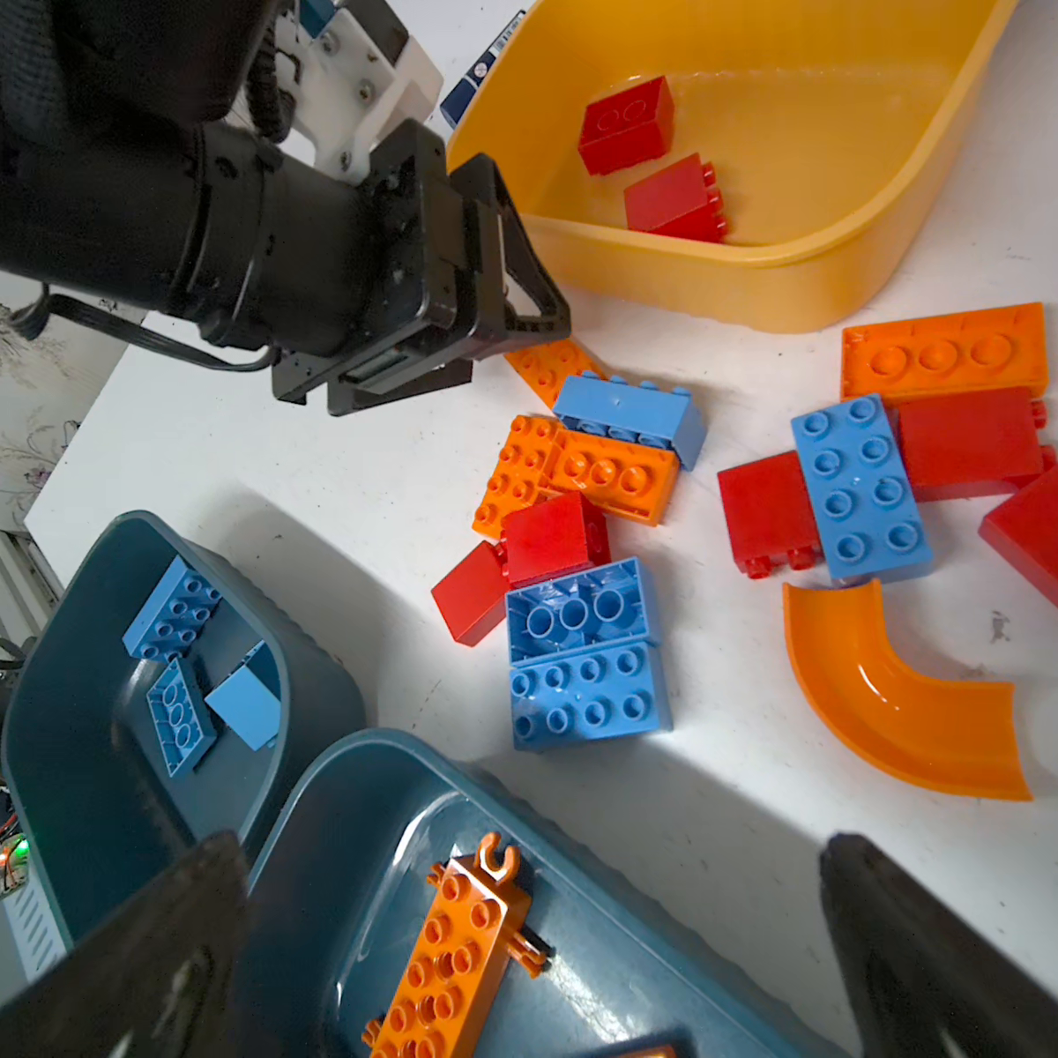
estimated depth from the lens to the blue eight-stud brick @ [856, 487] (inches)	8.5
